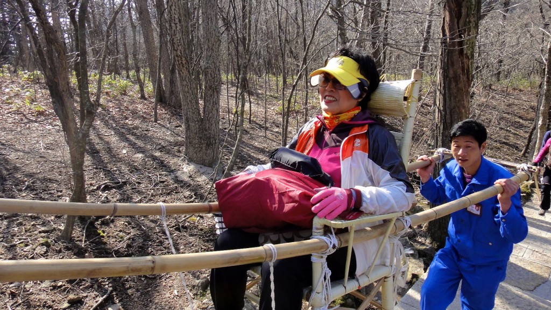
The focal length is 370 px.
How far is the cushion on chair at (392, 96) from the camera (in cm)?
219.7
